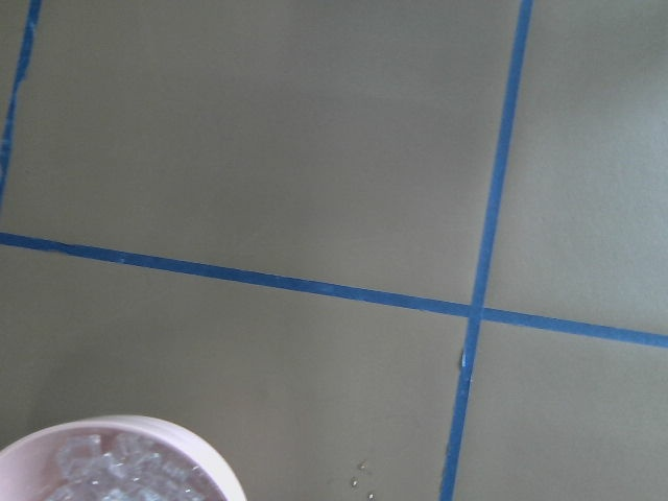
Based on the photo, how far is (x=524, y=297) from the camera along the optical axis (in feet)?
1.280

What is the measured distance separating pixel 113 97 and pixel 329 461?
13.68 inches

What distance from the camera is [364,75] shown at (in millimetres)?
397

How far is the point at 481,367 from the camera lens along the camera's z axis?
389 mm

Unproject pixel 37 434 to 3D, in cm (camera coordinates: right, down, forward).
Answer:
(-18.3, 11.4, 29.5)

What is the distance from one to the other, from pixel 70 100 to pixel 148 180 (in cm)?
9.4

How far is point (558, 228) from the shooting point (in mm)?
391

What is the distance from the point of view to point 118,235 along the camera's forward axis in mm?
397

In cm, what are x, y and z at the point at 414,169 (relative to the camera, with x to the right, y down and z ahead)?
(6.5, -6.5, 39.4)

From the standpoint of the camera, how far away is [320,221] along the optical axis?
15.54 inches

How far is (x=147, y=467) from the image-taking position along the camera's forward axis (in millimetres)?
351

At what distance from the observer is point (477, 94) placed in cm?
39.5

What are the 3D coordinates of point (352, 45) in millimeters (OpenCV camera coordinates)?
(14, -168, 398)

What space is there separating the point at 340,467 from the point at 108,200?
0.289 m

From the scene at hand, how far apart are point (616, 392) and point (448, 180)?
0.218 metres

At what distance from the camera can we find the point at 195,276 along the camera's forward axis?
39.5cm

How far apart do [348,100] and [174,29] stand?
0.156 meters

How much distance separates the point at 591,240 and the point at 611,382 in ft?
0.378
